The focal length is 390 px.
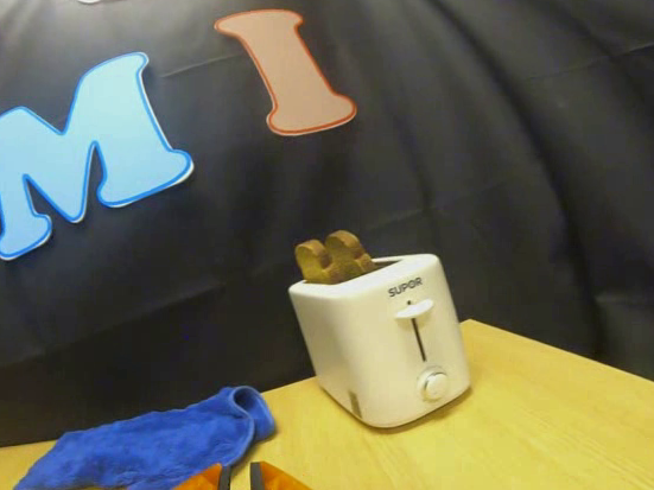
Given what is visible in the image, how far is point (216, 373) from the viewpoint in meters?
0.48

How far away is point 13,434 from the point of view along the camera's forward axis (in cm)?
39.6

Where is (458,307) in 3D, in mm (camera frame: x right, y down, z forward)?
(215, 104, 580)

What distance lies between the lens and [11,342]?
402 millimetres

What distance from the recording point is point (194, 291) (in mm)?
485

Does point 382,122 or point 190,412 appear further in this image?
point 382,122

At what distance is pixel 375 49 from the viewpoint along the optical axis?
1.976 ft

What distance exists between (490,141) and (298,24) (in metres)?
0.40

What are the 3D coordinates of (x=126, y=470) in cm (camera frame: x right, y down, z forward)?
(-19.5, 26.1, 28.4)

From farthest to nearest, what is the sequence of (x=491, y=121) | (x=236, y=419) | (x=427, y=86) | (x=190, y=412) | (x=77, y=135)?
(x=427, y=86) → (x=491, y=121) → (x=77, y=135) → (x=190, y=412) → (x=236, y=419)

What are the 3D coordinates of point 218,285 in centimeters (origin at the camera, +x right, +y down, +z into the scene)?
(-14.5, 6.1, 49.5)

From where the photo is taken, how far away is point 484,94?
510 mm

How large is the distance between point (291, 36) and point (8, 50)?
530mm

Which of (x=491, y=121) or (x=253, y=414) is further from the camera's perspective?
(x=491, y=121)

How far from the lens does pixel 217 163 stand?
513 mm

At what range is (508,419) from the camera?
0.26m

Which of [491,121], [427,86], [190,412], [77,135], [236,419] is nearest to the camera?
[236,419]

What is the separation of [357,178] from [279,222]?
0.14 m

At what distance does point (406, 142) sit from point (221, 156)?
29.3 centimetres

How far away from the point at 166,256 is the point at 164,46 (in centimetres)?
41.0

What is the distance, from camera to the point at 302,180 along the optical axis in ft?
1.79

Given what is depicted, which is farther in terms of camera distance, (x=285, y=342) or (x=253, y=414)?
(x=285, y=342)

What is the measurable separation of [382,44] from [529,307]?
0.54 metres
